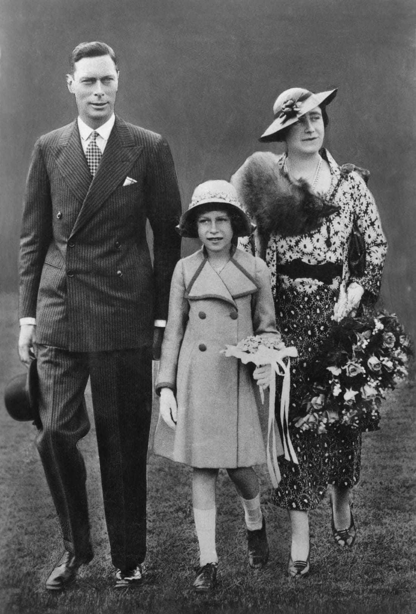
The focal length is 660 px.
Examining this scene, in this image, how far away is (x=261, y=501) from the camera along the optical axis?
14.1 ft

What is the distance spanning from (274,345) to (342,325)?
1.36ft

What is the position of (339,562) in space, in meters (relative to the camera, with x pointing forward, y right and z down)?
(4.00, 0.80, 1.55)

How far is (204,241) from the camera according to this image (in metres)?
3.73

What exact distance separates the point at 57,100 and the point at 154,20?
77 centimetres

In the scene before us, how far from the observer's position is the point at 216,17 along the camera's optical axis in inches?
160

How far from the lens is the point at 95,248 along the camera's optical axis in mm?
3664

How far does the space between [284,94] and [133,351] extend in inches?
68.8

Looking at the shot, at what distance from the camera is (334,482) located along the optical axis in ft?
13.3

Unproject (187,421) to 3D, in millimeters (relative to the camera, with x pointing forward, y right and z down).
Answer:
(3684, -117, 637)

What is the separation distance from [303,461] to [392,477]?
69 centimetres

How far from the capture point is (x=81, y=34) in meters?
4.02

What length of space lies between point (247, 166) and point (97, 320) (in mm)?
1257

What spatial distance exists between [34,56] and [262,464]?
2921 mm

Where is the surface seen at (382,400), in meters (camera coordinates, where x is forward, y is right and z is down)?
(4.45, 1.17, 0.63)

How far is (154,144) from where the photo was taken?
3.79 m

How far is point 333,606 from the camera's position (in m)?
3.82

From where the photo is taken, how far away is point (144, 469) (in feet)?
12.7
